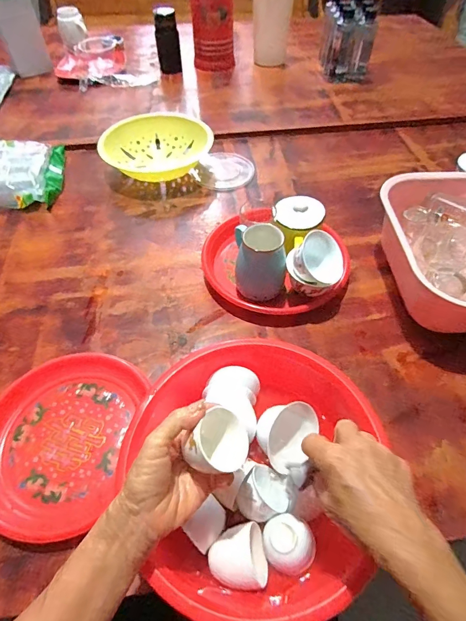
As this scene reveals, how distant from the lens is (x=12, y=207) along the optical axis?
0.76m

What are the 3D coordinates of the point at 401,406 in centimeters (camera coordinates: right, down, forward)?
(23.2, 13.2, 50.1)

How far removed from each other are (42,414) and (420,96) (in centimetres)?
119.6

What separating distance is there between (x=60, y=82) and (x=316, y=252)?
3.484 ft

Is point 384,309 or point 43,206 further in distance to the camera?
point 43,206

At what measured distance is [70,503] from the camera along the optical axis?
1.430ft

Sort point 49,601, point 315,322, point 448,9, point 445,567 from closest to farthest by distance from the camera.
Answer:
point 445,567 < point 49,601 < point 315,322 < point 448,9

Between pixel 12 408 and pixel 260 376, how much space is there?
33.8cm

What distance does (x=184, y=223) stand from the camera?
74.1cm

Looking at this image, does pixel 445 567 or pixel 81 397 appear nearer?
pixel 445 567

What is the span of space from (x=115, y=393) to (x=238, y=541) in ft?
0.84

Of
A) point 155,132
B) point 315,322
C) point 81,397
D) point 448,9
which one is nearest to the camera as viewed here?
point 81,397

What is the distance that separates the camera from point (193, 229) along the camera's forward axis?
72.9 cm

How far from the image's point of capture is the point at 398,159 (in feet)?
2.82

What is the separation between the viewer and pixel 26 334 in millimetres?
576

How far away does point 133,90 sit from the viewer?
3.539ft

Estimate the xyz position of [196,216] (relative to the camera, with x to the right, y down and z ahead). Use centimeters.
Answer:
(-7.5, -19.4, 75.4)

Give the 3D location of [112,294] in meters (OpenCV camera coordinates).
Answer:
(-0.209, -0.028, 0.631)

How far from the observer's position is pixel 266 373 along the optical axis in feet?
1.55

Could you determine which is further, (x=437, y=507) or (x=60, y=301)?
(x=60, y=301)

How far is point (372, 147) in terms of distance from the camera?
2.910 ft

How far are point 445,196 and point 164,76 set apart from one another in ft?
3.11

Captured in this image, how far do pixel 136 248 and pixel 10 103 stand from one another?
0.73 metres
